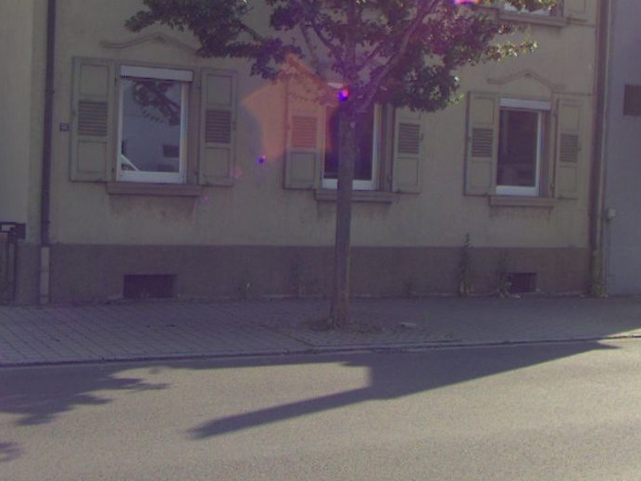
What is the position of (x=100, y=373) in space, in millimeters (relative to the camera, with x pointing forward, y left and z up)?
(7802, 1928, -1116)

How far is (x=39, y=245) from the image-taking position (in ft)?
37.8

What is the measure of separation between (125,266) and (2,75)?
10.6 ft

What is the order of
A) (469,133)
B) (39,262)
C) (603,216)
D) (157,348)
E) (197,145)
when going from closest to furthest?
1. (157,348)
2. (39,262)
3. (197,145)
4. (469,133)
5. (603,216)

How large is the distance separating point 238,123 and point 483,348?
4.90m

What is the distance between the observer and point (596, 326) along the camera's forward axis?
1236 centimetres

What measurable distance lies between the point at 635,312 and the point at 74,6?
8869 mm

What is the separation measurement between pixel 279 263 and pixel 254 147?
167 centimetres

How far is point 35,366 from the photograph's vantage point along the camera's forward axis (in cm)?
795

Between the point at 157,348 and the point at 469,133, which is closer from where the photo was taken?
the point at 157,348

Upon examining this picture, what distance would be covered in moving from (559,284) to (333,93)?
22.8ft

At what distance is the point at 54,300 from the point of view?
36.9ft

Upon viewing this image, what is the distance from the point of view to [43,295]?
38.1 feet

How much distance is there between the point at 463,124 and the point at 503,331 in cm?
457

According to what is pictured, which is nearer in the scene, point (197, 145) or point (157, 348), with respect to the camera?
point (157, 348)

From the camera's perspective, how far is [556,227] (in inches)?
645

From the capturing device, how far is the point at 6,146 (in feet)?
40.4

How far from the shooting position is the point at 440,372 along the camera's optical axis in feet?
28.5

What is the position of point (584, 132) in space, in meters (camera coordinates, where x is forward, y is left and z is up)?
(16.55, -4.43, 1.78)

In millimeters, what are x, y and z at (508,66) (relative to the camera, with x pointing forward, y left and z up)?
(15569, -2986, 2743)

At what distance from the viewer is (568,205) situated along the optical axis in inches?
649

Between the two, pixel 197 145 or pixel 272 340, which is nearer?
pixel 272 340

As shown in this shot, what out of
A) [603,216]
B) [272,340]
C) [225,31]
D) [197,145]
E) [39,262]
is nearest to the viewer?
[272,340]
